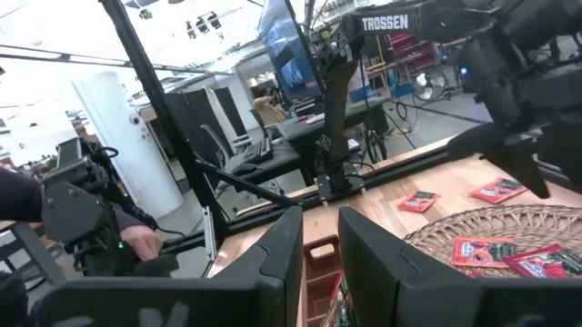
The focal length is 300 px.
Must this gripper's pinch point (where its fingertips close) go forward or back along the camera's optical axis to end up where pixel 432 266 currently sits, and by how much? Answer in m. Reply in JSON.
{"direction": "back", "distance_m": 0.046}

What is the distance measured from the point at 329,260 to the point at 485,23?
409mm

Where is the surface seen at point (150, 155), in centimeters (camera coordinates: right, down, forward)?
(-187.0, -12.8, 389.6)

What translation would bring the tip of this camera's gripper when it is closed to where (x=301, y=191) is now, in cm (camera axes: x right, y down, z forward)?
(2.1, 6.3, 83.1)

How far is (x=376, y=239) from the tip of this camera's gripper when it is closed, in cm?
3.4

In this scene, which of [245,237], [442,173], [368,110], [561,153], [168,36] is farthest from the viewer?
[168,36]

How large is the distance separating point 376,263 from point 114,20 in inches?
33.28

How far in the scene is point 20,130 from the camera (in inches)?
148.31

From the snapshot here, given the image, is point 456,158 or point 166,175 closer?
point 456,158

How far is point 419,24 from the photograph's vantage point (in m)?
0.402

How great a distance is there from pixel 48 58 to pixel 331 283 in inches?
166.12

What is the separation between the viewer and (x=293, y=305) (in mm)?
76

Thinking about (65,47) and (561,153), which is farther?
(65,47)

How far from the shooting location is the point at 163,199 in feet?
13.146

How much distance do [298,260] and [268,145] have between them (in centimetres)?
131.6

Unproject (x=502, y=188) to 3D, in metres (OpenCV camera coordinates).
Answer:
(0.407, 0.045, 0.565)

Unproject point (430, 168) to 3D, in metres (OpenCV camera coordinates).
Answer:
(0.363, 0.008, 0.769)

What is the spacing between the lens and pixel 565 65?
11.98 inches

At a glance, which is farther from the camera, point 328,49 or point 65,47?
point 65,47

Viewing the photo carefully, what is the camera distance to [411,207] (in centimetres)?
62.3

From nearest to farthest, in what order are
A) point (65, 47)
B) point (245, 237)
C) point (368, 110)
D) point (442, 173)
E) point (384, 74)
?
point (442, 173) < point (245, 237) < point (368, 110) < point (65, 47) < point (384, 74)

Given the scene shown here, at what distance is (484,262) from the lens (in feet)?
1.349

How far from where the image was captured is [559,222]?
0.434 m

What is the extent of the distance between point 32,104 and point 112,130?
121.6 centimetres

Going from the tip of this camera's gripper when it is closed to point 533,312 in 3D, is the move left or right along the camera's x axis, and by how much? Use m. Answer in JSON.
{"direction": "right", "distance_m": 0.020}

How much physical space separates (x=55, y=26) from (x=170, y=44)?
1.516m

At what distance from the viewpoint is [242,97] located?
16.257ft
